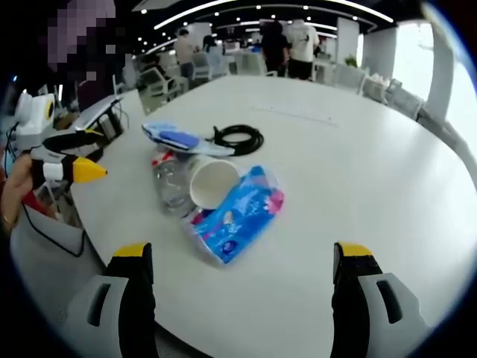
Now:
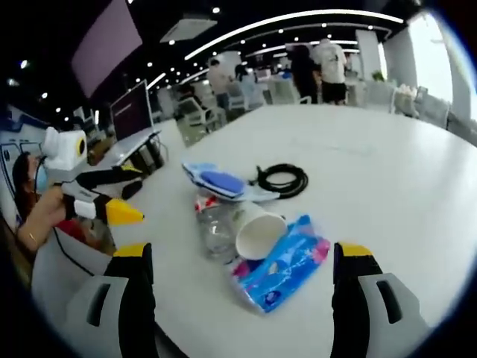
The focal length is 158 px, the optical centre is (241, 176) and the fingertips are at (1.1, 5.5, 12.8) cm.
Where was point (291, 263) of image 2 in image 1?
[246, 212]
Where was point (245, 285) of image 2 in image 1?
[201, 232]
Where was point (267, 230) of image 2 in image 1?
[220, 179]
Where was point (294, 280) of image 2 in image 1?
[249, 229]
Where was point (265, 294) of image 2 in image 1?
[222, 244]
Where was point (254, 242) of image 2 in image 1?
[208, 192]
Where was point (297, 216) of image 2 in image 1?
[250, 167]
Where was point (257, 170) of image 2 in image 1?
[214, 130]
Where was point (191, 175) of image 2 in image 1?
[149, 134]
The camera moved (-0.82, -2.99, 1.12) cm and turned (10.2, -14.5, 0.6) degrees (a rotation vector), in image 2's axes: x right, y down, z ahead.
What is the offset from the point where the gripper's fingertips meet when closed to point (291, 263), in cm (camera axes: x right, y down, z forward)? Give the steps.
In image 1: (246, 212)
Lens distortion: too large to triangulate
Estimated depth ≈ 17.1 cm
Right of the camera ≈ 6.3 cm
Down from the camera ≈ 11.1 cm
From the fingertips = (right, down, depth) − fingertips = (6.3, 11.1, 17.1) − (1.1, 5.5, 12.8) = (5.2, 5.6, 4.3) cm
Would closing now pinch that exact spot? no
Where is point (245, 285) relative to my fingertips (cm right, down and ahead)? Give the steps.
In image 1: (201, 232)
Lens distortion: too large to triangulate
Estimated depth ≈ 14.7 cm
Right of the camera ≈ 0.4 cm
Down from the camera ≈ 12.3 cm
From the fingertips = (right, down, depth) − fingertips = (0.4, 12.3, 14.7) − (1.1, 5.5, 12.8) = (-0.7, 6.8, 1.9) cm
Would closing now pinch that exact spot? no
